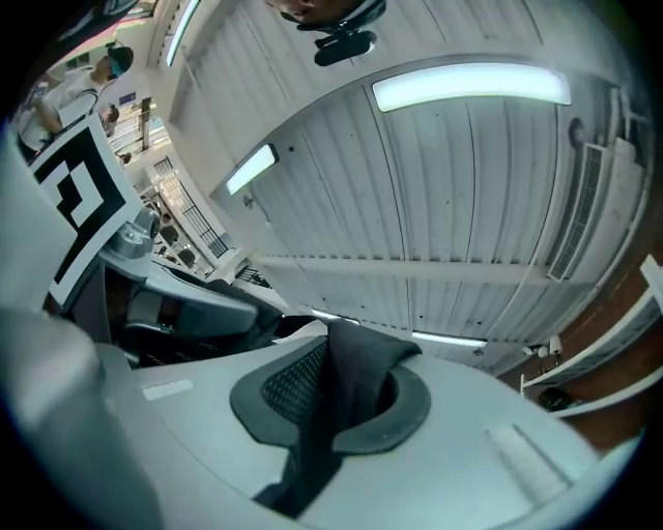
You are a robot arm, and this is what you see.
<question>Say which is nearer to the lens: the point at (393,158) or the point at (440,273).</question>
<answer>the point at (393,158)</answer>
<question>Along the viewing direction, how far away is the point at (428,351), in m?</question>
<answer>3.53 meters</answer>
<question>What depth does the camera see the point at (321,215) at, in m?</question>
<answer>2.07 meters</answer>
